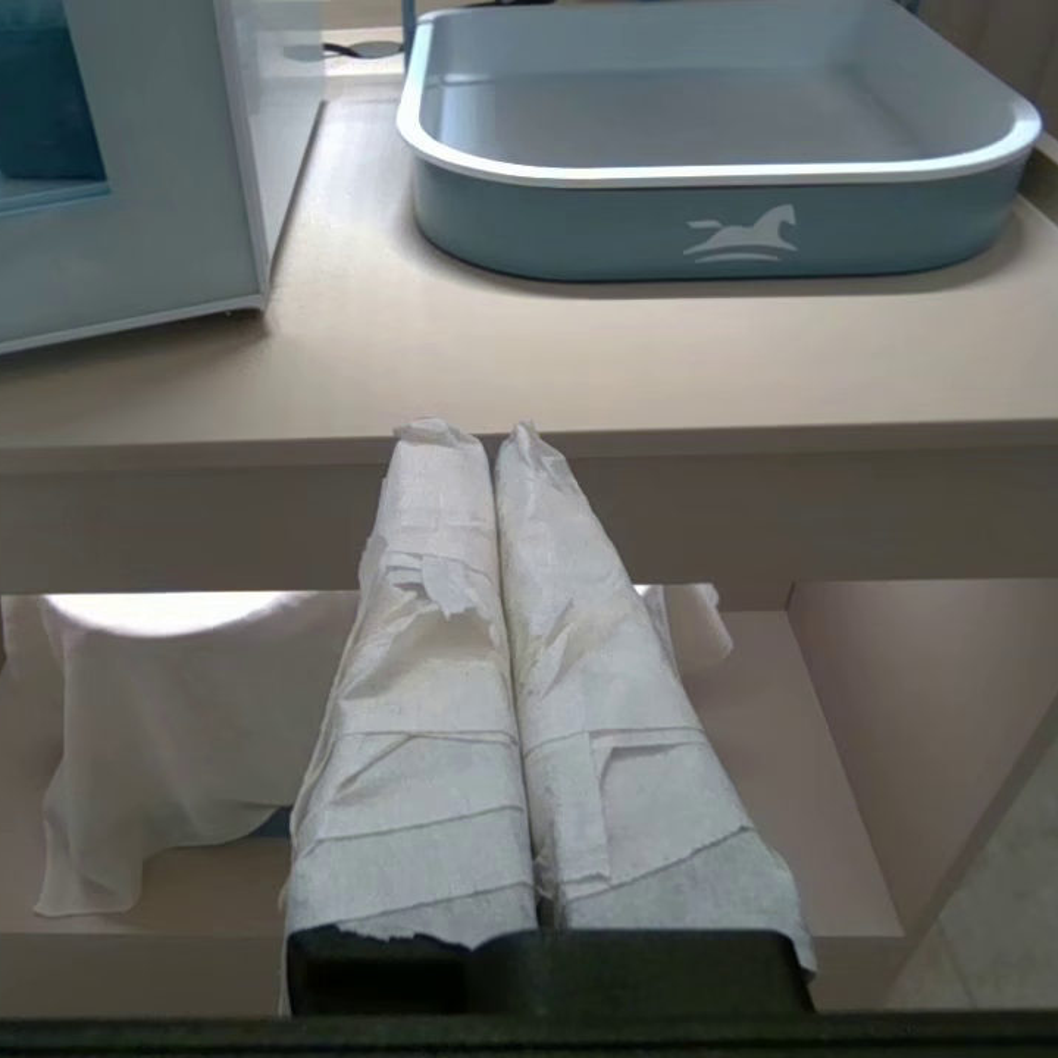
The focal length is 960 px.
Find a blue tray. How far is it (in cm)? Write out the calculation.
Position in the image: (711, 219)
Opposite edges: (408, 148), (1042, 132)
Size in pixels = sqrt((1042 - 408)^2 + (148 - 132)^2) = 634 px
Real size ≈ 32.6 cm
Depth = focal length * real size / size in pixels = 960 * 32.6 / 634 = 49.4 cm
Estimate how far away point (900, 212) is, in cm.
47.5
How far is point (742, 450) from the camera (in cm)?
41.2
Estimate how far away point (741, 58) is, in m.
0.732
